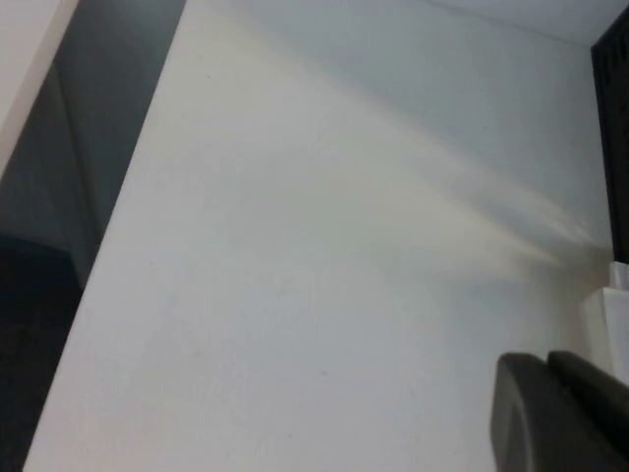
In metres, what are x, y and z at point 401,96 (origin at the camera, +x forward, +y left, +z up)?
(0.528, -0.081, 0.131)

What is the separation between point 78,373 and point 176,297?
2.94 inches

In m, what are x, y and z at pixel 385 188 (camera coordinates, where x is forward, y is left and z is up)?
(0.477, -0.060, 0.045)

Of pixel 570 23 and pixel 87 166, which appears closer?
pixel 570 23

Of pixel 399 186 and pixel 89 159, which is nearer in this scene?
pixel 399 186

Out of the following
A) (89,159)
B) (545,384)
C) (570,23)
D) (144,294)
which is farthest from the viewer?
(89,159)

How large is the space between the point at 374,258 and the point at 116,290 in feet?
0.604

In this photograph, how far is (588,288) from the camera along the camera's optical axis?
0.472 m

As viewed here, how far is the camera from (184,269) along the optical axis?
0.405m

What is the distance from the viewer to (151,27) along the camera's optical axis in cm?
63.5

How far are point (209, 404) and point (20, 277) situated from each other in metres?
1.005

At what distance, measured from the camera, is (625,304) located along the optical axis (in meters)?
0.402

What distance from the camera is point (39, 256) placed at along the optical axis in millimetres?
1205

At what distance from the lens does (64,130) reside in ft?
2.511

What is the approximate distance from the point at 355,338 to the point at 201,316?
0.105 m

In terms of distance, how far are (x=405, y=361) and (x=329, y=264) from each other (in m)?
0.087

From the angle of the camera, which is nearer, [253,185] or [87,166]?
[253,185]

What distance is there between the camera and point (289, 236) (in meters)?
0.435

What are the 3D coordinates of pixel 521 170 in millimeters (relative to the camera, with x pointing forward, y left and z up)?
(518, -183, 64)

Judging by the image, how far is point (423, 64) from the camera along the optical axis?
1.817 feet

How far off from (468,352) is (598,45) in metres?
0.370

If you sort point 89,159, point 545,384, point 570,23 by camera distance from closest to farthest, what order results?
point 545,384, point 570,23, point 89,159

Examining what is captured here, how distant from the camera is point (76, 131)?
80.9 cm
